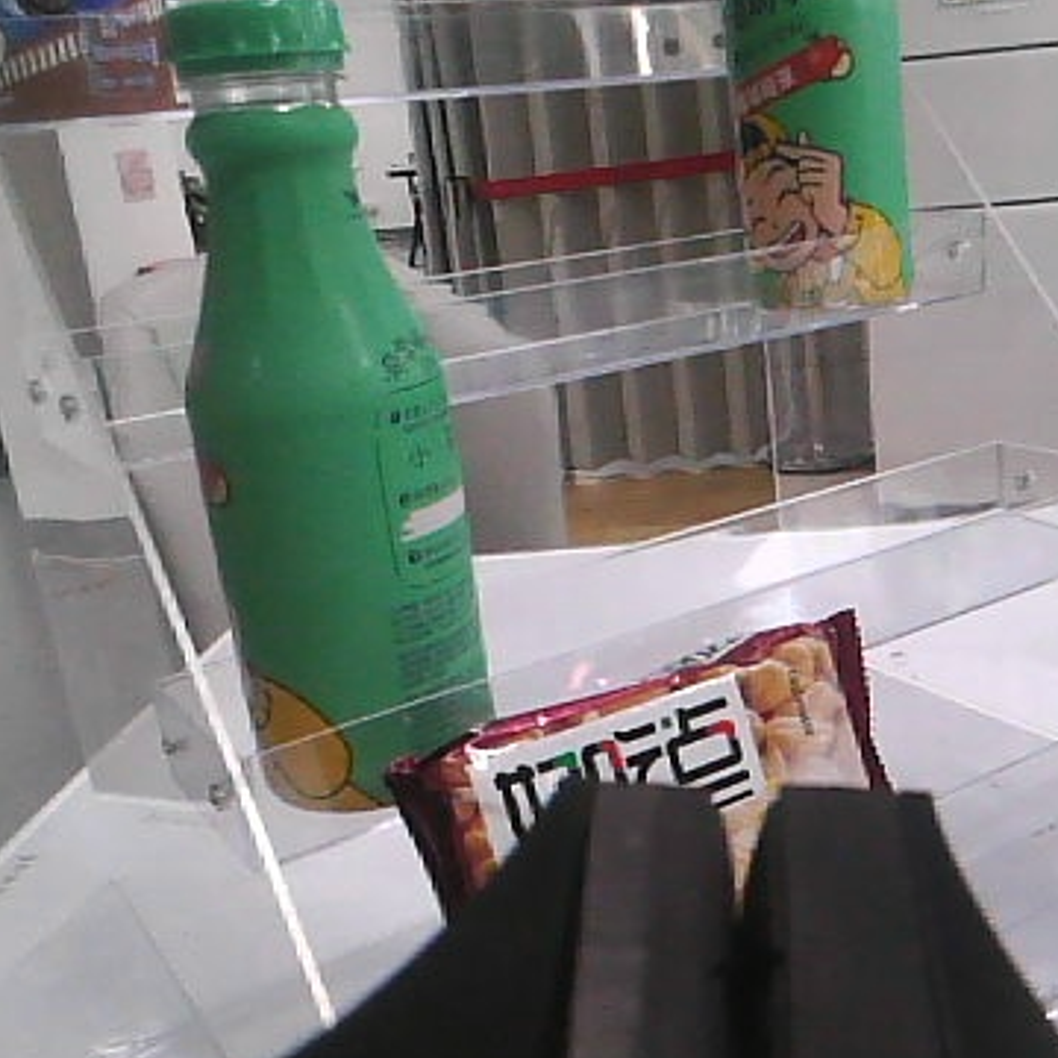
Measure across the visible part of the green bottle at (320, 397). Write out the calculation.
True size: about 6.3 cm
Opposite edges: (192, 423), (443, 373)
Apparent size = sqrt((443 - 192)^2 + (423 - 373)^2) = 256 px
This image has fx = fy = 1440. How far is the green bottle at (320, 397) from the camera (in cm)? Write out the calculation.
Distance from the camera = focal length * true size / apparent size = 1440 * 6.3 / 256 = 35.4 cm
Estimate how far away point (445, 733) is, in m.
0.38
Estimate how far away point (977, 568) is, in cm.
50.0
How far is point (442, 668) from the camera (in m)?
0.39
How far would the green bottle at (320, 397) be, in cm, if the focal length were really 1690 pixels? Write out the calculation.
Distance from the camera = focal length * true size / apparent size = 1690 * 6.3 / 256 = 41.6 cm
